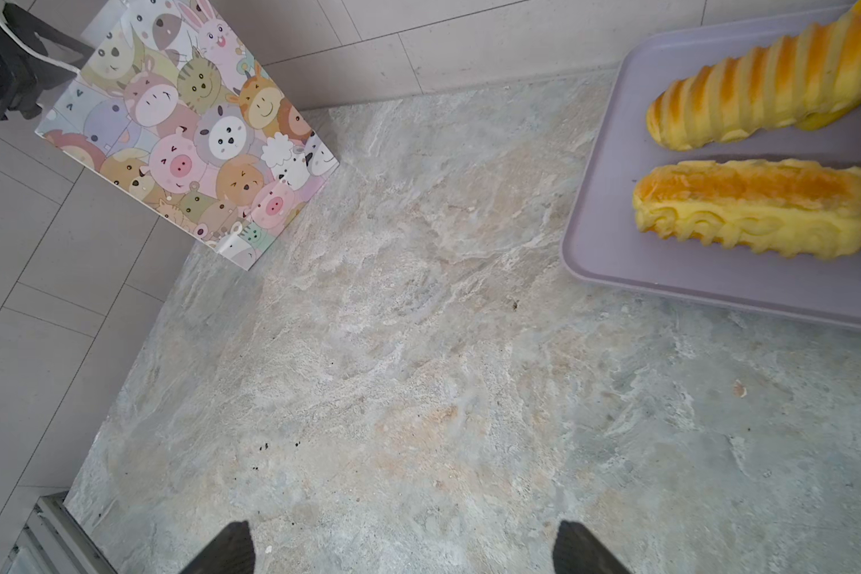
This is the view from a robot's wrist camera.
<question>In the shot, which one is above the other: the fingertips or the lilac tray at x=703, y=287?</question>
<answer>the lilac tray at x=703, y=287</answer>
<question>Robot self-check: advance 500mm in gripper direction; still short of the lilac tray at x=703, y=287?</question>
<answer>no</answer>
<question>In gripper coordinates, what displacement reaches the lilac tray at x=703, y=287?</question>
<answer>right: 249mm, down: 26mm, forward: 225mm</answer>
